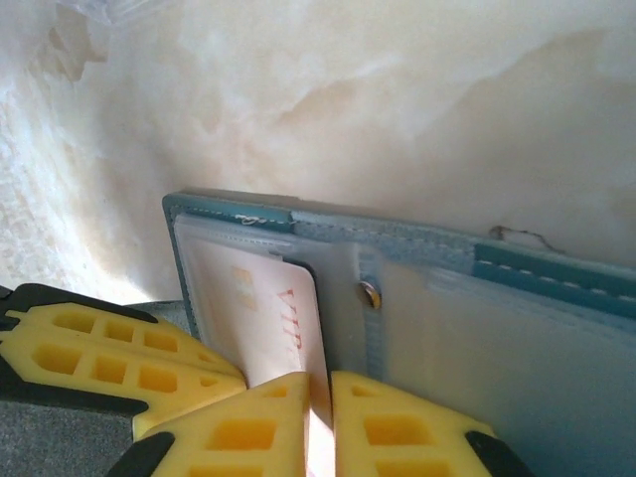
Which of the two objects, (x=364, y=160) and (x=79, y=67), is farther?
(x=79, y=67)

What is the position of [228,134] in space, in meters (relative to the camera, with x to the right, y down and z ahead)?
(-0.023, -0.028, 0.099)

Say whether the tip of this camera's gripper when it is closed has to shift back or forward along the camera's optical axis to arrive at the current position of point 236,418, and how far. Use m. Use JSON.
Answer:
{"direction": "back", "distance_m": 0.023}

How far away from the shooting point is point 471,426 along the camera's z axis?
66 millimetres

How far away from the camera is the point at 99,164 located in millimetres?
159

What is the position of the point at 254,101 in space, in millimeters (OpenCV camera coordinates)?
(-14, -32, 89)

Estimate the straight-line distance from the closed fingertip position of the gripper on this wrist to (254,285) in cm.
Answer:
3.1

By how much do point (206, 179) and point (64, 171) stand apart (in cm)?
12.2

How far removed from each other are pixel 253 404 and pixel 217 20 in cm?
8.3

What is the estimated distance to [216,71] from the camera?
3.72 inches

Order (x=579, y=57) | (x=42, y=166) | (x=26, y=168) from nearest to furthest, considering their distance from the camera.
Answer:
(x=579, y=57) < (x=42, y=166) < (x=26, y=168)

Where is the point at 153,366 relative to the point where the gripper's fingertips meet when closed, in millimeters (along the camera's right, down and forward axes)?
(-45, -2, 11)

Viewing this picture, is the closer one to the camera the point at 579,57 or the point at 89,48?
the point at 579,57

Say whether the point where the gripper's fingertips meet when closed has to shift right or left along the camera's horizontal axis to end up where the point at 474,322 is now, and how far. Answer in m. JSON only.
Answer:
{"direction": "right", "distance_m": 0.027}

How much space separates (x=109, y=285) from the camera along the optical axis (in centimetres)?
20.2

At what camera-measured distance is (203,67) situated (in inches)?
3.81

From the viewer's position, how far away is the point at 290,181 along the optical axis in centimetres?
9.0

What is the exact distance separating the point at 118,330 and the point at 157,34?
8.5 cm

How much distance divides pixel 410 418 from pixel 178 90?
0.325 feet

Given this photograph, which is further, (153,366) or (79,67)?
(79,67)

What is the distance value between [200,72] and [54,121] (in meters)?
0.120

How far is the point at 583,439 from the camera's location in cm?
6.2

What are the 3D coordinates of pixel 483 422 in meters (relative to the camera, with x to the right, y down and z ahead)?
(0.031, 0.033, 0.072)

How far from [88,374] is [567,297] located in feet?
0.326

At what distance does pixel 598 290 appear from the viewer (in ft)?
0.179

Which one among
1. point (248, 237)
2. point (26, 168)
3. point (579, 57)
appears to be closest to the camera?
point (579, 57)

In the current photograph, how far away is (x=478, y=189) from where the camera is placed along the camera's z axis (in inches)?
2.48
